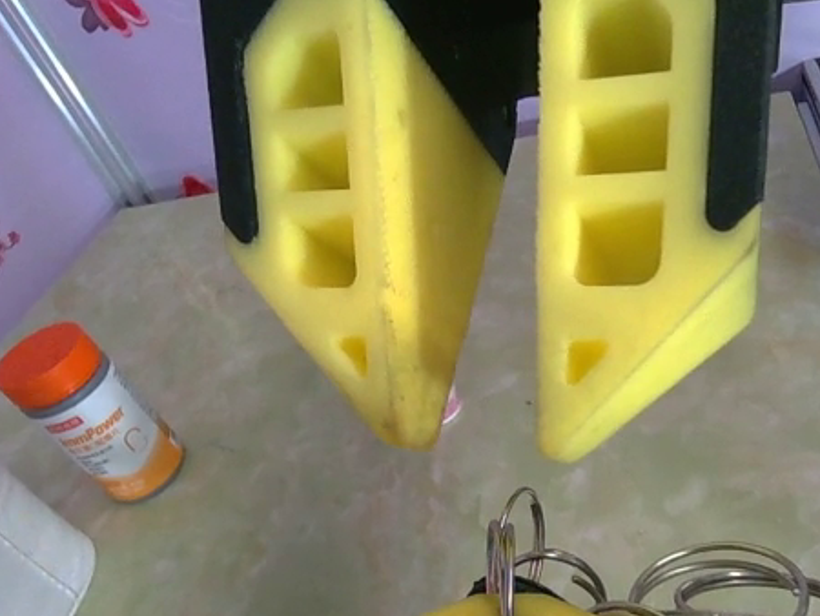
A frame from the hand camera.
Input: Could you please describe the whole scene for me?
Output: Two yellow gripper fingers with black backing reach down over a mottled, stone-patterned tabletop. To the left are a bottle with an orange cap and part of a white object, while coiled metal wire and something yellow sit at the bottom edge. Behind the table is a pale purple surface with red flower designs.
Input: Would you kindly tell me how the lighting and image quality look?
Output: Evenly lit, slightly soft
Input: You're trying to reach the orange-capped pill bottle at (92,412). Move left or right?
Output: left
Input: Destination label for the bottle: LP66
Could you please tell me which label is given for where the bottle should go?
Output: The bottle should go to LP66.
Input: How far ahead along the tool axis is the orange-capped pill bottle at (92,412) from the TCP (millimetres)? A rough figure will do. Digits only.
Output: 260
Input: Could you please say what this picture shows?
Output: It shows a yellow and black gripper above a mottled tabletop, with an orange-capped bottle and some coiled metal wire nearby.
